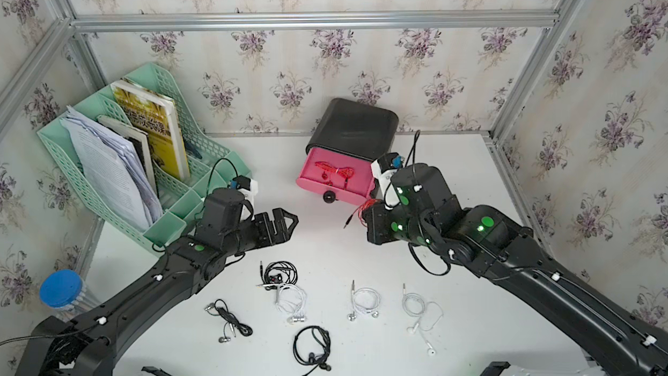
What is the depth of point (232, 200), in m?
0.659
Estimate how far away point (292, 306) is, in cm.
88.8
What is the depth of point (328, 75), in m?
1.124
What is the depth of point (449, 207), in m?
0.541
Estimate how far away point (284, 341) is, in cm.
84.1
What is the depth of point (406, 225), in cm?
59.6
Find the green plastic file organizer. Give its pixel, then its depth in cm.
(210, 173), 102.7 cm
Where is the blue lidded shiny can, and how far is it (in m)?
(57, 286), 0.713 m
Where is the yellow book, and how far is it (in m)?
(155, 114), 0.933 m
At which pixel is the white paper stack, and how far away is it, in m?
(109, 159), 0.848 m
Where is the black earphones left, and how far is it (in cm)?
(219, 307), 88.2 cm
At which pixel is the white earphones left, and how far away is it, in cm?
(291, 299), 89.7 cm
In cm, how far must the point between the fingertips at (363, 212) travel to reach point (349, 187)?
20.1
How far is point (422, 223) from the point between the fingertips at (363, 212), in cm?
22.5
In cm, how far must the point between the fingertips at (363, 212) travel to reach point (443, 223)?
22.6
